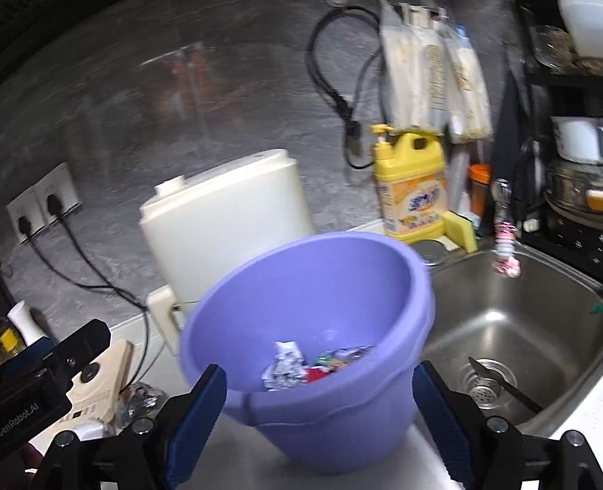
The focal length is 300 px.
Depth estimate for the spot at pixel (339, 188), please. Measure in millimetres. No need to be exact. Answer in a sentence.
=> That's 572 mm.
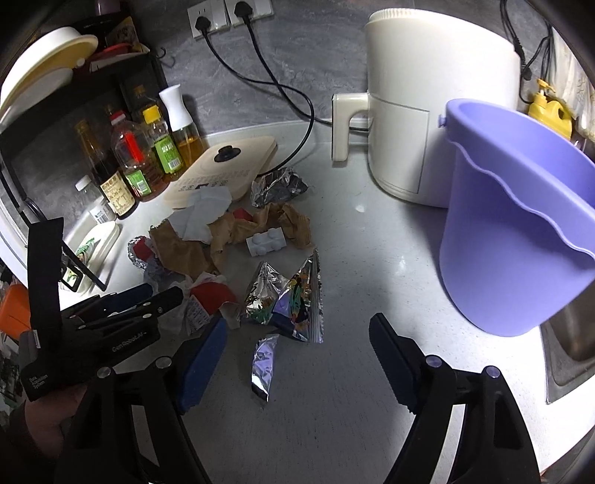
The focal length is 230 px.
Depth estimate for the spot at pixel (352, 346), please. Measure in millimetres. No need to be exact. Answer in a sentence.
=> That's 181 mm.
